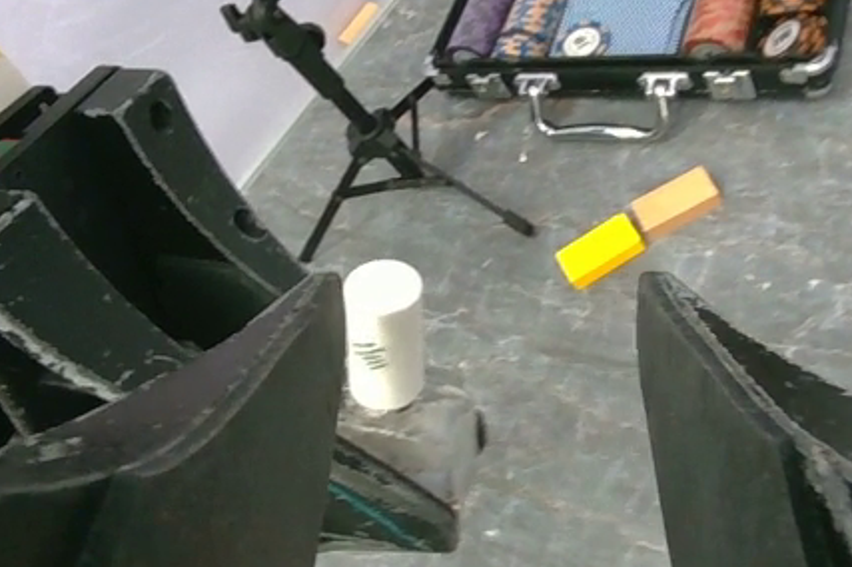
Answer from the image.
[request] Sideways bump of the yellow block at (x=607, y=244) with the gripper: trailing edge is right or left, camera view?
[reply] left
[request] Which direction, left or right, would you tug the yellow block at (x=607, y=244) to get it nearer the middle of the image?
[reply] left
